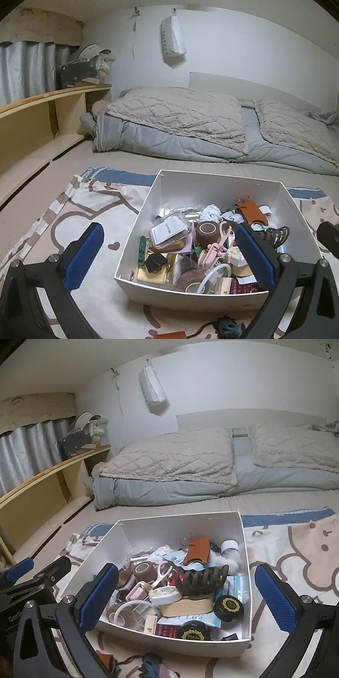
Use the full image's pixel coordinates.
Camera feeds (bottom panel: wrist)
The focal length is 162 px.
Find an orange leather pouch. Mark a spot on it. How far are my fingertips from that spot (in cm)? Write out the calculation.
Where the fingertips would meet: at (188, 562), depth ≈ 12.9 cm
Orange leather pouch: at (198, 550), depth ≈ 31.0 cm
Ahead = object depth − fingertip depth = 31.0 − 12.9 = 18.1 cm
Right of the fingertips ≈ 2.0 cm
Down from the fingertips ≈ 2.7 cm
Distance = √(ahead² + right² + down²) = √(18.1² + 2.0² + 2.7²) = 18.4 cm
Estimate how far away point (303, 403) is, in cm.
68.8
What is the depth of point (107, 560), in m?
0.336
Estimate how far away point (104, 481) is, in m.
0.712
